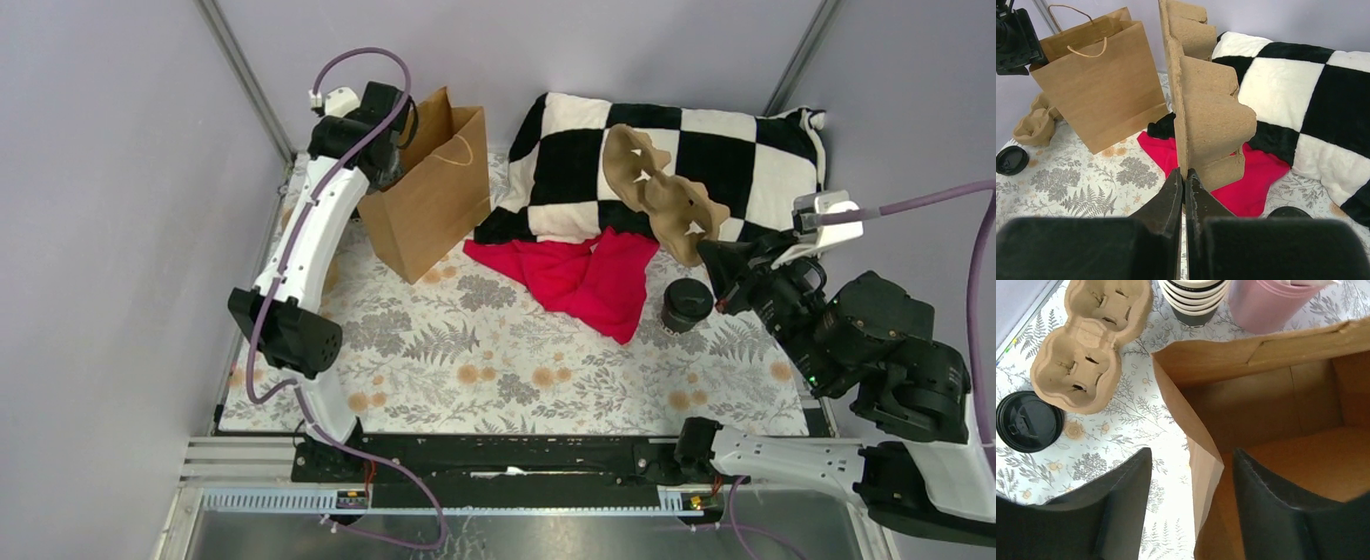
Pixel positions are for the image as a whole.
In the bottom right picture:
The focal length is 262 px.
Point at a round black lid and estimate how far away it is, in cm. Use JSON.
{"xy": [1029, 422], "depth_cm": 39.2}
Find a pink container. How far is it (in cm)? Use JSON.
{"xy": [1272, 298], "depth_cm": 29.8}
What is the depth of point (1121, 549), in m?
0.083
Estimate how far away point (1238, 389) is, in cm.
41.5
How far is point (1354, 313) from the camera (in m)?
0.424
